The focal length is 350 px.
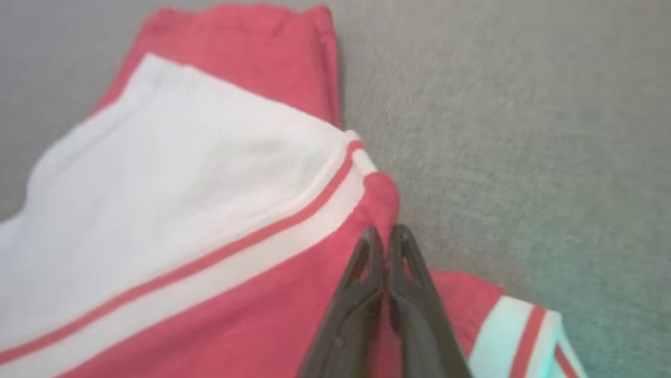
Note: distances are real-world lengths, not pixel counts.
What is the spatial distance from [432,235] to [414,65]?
0.322ft

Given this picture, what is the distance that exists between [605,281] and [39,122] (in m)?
0.33

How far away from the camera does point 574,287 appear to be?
0.359ft

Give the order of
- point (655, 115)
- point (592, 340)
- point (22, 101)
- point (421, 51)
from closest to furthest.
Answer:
point (592, 340) → point (655, 115) → point (421, 51) → point (22, 101)

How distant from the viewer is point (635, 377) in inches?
3.64

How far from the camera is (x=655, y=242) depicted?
0.355ft

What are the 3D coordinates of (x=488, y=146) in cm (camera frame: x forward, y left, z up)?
(14.6, -6.7, 1.9)

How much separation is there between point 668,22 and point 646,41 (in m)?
0.02

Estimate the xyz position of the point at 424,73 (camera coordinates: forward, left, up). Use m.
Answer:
(0.178, -0.046, 0.060)

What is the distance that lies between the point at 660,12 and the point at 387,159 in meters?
0.17

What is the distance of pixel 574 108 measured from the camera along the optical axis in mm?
144

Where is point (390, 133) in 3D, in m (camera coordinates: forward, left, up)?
(0.163, -0.026, 0.026)

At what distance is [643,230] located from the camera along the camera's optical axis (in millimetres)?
112

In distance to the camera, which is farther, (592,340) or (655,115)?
(655,115)

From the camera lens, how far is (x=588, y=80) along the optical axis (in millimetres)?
150

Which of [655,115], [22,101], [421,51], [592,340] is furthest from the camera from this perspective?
[22,101]

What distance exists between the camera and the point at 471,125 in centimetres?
15.3

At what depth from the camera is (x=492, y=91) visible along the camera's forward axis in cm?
16.1

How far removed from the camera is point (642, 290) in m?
0.10

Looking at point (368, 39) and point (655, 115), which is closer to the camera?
point (655, 115)

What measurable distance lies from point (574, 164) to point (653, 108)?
1.90 inches

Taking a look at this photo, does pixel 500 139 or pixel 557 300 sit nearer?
pixel 557 300
